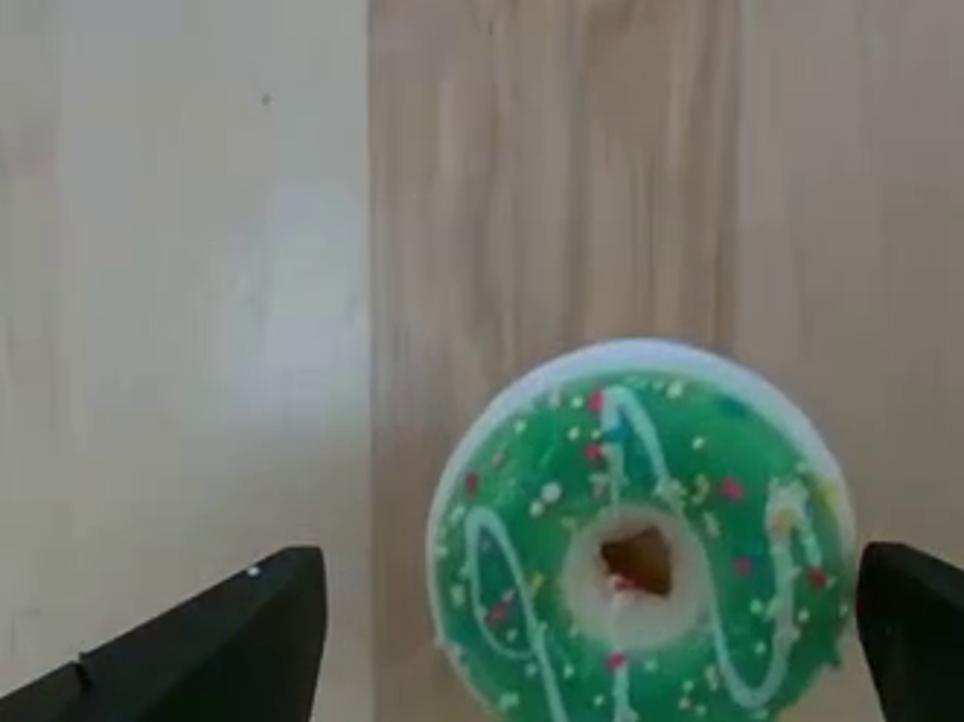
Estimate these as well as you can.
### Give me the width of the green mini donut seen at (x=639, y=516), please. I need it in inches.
My estimate is 1.9 inches.

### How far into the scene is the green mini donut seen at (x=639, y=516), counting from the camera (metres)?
Somewhere near 0.104 metres.

